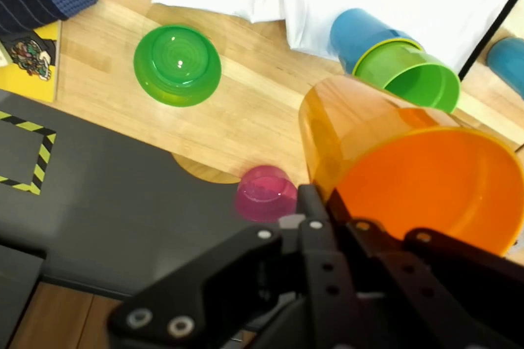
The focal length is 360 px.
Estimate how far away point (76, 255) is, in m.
2.226
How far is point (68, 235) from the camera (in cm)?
211.7
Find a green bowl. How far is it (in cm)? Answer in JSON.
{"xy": [177, 65], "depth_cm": 53.2}
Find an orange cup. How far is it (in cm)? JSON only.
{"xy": [441, 177], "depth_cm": 20.8}
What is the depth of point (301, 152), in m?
0.655
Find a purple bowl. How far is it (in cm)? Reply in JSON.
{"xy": [266, 194], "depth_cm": 70.1}
